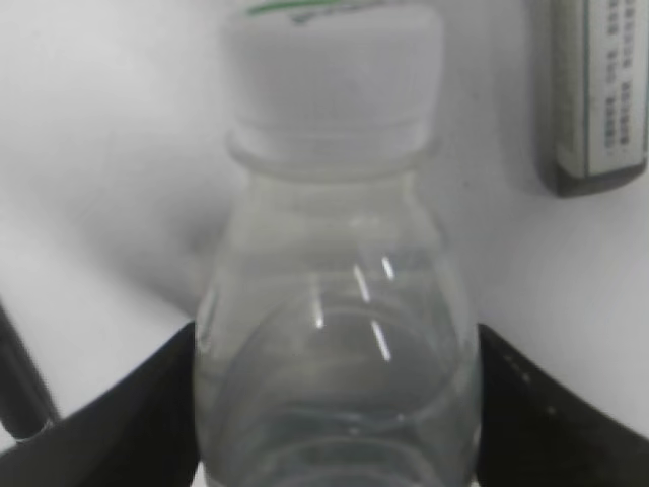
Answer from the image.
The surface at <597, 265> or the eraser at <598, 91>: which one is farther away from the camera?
the surface at <597, 265>

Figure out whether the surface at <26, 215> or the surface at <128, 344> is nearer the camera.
the surface at <26, 215>

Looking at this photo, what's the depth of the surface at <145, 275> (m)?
0.127 m

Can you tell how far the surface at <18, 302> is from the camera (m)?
0.130 m

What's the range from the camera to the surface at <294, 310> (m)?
0.127 m

